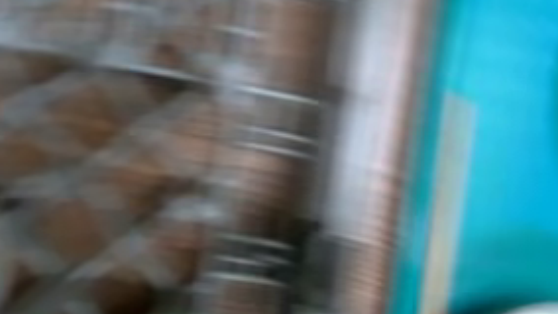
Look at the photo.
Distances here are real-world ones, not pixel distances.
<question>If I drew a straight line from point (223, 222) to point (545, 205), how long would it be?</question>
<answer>0.176 m</answer>
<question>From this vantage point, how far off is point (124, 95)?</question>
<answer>0.316 m</answer>
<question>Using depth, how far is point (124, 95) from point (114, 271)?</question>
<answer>0.085 m</answer>
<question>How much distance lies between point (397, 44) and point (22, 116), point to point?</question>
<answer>0.183 m</answer>
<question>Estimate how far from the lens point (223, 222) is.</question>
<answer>0.323 m</answer>
